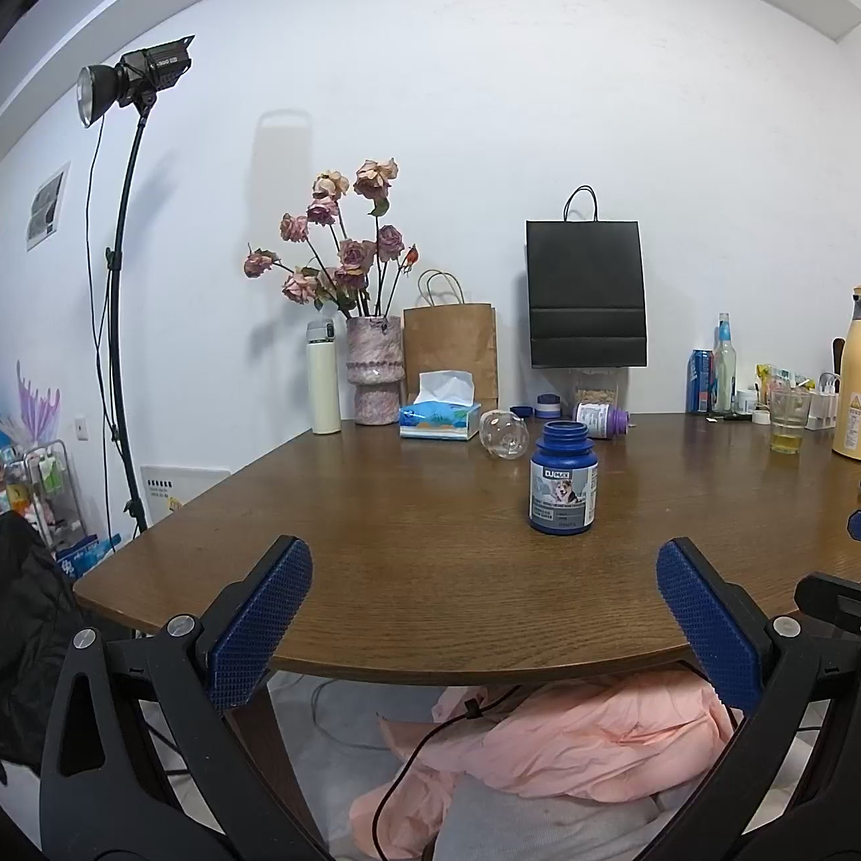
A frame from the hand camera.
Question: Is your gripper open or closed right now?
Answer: It's open.

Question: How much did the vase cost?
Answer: I can't tell from the image.

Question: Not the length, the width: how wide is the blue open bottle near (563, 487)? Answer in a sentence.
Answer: The span of the blue open bottle near (563, 487) from edge to edge is 0.062 meters.

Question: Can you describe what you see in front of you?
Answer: A wooden table against a white wall holds assorted bottles, a vase of flowers, tissues and paper bags, with a studio light on a stand to the left and my gripper's jaws in the foreground.

